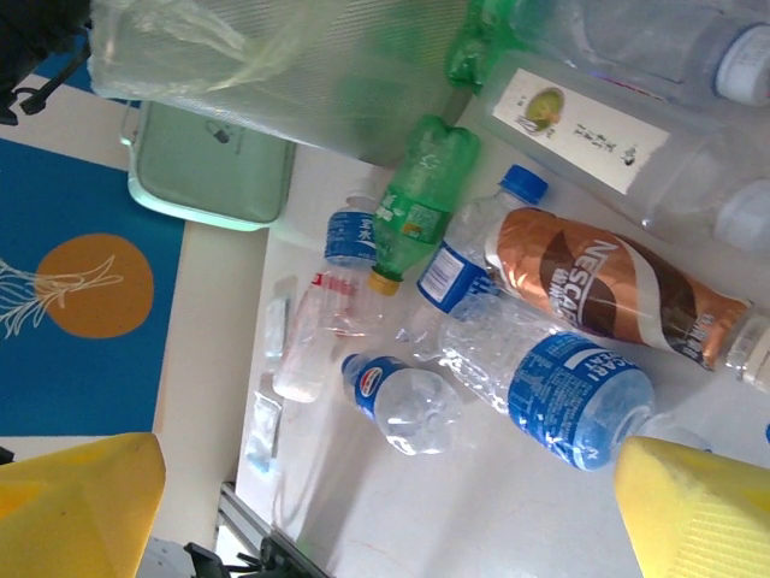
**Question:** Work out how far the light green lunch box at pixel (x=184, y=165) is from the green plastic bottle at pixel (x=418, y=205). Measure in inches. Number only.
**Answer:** 17.4

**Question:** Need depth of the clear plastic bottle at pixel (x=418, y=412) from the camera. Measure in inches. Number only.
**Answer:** 13.9

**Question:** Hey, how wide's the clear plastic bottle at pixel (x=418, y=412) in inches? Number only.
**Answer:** 2.2

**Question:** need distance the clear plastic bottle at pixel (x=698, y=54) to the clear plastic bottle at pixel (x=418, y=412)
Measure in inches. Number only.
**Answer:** 10.7

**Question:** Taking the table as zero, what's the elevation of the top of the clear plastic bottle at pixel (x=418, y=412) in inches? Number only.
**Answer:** 2.3

